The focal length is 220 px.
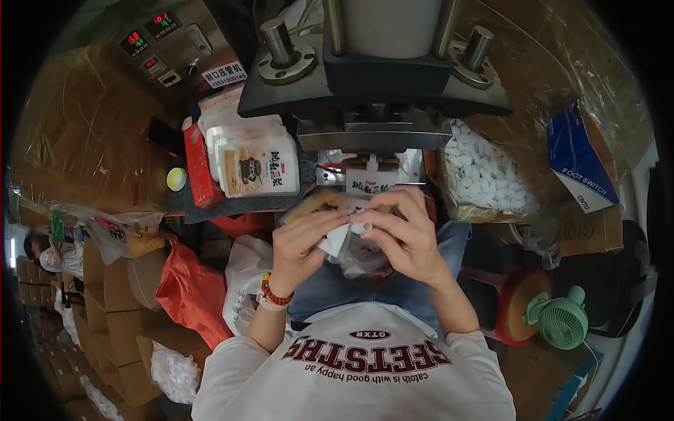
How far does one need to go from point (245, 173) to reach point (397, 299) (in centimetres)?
47.2

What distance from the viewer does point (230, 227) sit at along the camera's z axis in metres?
0.657

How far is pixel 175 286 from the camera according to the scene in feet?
1.917

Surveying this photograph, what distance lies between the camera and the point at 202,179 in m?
0.403

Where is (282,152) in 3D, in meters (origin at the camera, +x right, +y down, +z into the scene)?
(-0.103, -0.129, 0.407)

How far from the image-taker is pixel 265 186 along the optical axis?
430 mm

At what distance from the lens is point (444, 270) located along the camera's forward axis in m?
0.247

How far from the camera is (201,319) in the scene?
570 millimetres

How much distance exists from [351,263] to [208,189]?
40.7cm

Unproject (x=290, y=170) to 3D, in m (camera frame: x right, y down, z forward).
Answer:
(-0.088, -0.094, 0.415)

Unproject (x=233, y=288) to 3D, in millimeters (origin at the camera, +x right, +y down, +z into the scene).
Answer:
(-302, 210, 568)

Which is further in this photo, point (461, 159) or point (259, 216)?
point (259, 216)

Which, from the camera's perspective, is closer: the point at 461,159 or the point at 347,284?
the point at 461,159

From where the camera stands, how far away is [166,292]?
52.9 cm

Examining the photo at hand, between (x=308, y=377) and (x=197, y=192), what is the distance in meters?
0.405

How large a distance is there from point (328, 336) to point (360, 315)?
0.090 m

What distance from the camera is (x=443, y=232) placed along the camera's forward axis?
553 millimetres

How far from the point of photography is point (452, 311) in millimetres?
284

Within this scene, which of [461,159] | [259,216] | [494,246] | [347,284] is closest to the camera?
[461,159]

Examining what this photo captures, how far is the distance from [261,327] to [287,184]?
0.276 metres

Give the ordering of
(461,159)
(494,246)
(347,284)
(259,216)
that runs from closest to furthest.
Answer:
(461,159) → (347,284) → (259,216) → (494,246)

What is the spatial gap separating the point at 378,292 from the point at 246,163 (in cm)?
45.2
